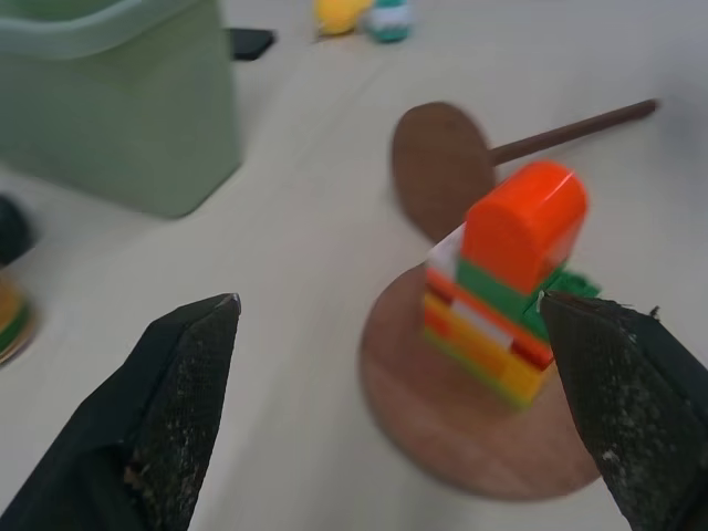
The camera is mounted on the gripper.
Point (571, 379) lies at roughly 8.9 cm from the camera.
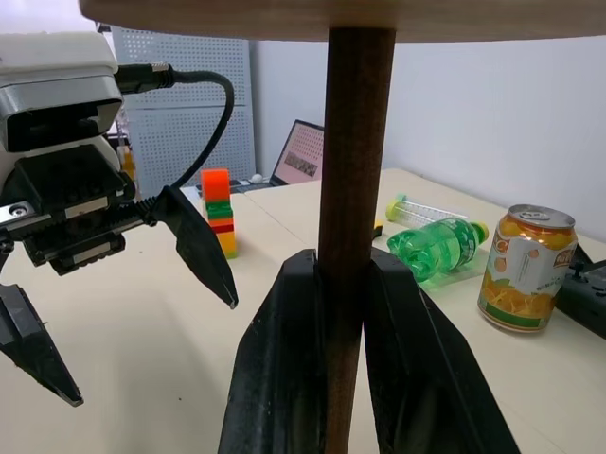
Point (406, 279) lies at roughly 7.8 cm from the camera.
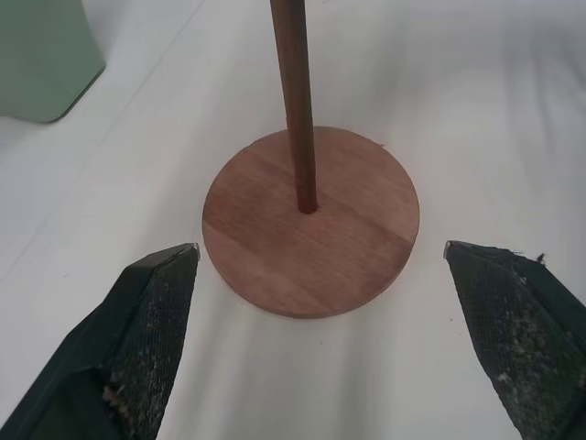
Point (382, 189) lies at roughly 24.5 cm from the camera.
